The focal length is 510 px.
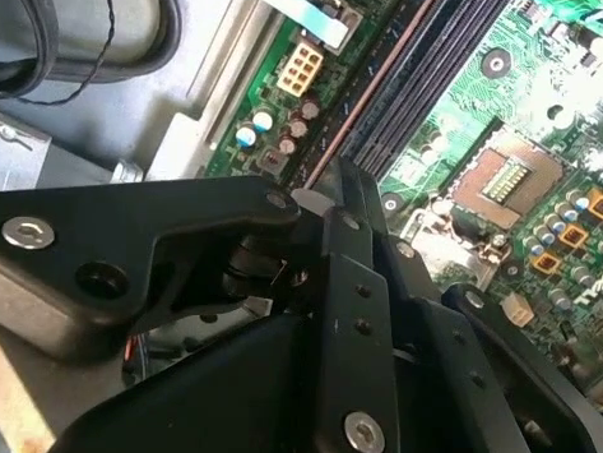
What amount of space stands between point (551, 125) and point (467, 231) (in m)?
0.060

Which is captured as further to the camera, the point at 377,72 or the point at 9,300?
the point at 377,72

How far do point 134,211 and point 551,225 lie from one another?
201mm

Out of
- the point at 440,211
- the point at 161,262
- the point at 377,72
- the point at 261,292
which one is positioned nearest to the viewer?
the point at 161,262

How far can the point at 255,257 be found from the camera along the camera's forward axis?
0.356 feet

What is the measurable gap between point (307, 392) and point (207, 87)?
0.173 metres

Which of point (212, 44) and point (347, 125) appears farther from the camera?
point (212, 44)

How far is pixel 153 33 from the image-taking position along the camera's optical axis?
0.678ft

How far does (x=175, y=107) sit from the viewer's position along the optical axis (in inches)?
8.75

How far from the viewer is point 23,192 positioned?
7.8 cm

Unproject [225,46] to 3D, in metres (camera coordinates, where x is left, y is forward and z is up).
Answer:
(0.032, 0.207, 0.074)

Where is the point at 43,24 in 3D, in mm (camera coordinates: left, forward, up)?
(89, 176, 70)

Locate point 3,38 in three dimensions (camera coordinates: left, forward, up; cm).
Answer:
(12.1, 20.7, 7.6)

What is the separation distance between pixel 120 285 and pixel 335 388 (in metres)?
0.033

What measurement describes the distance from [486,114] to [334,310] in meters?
0.154

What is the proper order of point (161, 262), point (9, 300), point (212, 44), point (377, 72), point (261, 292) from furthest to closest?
point (212, 44), point (377, 72), point (261, 292), point (161, 262), point (9, 300)

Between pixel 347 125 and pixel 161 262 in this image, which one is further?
pixel 347 125

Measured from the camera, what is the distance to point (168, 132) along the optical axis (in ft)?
0.715

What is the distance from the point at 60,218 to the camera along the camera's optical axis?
76mm

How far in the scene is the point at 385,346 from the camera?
0.263 ft

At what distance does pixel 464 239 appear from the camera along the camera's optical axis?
0.766 feet

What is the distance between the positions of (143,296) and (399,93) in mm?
151

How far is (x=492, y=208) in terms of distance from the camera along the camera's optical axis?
22.7 cm
